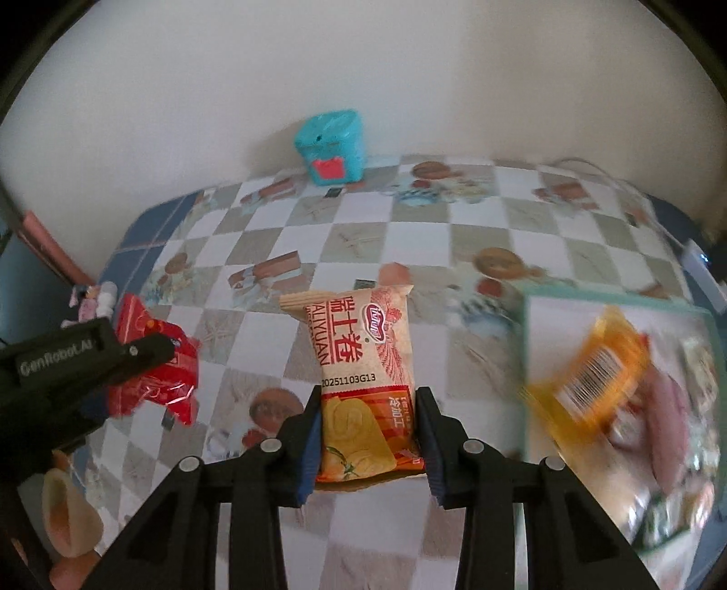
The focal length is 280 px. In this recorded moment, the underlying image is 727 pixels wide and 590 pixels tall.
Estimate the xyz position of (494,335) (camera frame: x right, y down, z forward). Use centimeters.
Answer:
(10.2, 1.3, 21.0)

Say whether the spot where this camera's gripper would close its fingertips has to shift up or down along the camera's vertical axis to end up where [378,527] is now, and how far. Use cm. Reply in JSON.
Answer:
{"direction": "down", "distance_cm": 10.8}

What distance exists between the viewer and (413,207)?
0.980 feet

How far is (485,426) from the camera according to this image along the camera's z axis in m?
0.18

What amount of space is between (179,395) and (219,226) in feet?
1.02

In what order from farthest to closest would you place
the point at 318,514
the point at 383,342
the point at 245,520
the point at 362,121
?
the point at 362,121, the point at 318,514, the point at 383,342, the point at 245,520

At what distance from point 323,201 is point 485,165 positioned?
22.5cm

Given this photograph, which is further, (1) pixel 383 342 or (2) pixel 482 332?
(2) pixel 482 332

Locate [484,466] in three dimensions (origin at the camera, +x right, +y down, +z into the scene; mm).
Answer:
(32, 40, 64)

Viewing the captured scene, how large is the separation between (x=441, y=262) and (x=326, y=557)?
0.27 metres

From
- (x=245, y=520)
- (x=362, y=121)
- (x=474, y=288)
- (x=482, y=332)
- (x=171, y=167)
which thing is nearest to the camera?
(x=245, y=520)

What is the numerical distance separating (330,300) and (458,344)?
0.13 meters

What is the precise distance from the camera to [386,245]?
0.28 m

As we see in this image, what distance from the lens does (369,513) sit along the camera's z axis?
16.2 cm

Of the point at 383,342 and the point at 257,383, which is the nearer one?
the point at 383,342

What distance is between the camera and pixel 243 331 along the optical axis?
0.26 metres

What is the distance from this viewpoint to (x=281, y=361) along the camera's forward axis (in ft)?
0.77

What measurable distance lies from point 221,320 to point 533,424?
29.5cm

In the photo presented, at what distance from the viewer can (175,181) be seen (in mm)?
433

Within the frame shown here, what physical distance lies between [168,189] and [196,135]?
0.18m

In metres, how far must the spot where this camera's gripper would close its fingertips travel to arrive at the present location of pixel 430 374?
0.09

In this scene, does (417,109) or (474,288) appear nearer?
(474,288)

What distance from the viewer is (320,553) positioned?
5.89 inches

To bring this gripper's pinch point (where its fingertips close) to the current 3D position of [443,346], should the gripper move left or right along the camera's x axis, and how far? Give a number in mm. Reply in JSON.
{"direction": "right", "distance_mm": 58}

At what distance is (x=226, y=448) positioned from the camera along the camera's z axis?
7.90 inches

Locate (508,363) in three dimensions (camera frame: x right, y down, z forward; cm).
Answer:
(10.9, 3.4, 19.7)

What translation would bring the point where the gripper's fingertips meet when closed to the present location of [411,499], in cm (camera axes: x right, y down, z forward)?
(2.9, 8.8, 3.4)
